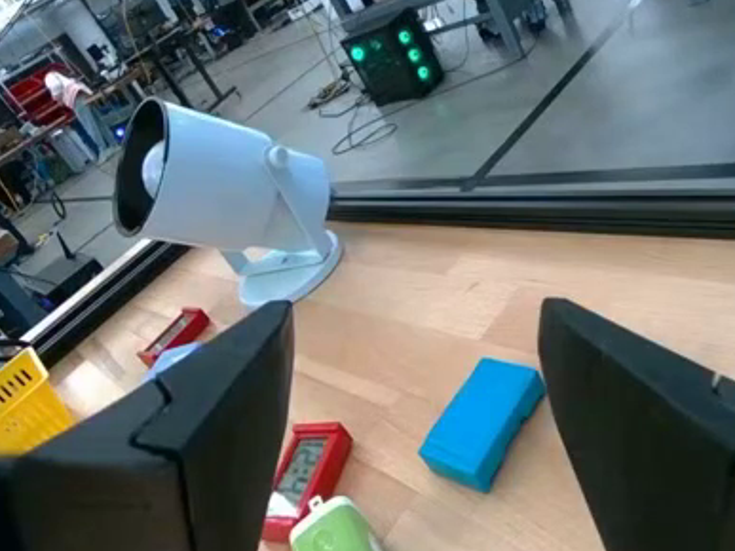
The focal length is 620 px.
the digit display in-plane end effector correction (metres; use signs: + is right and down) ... [-0.043, 0.178]
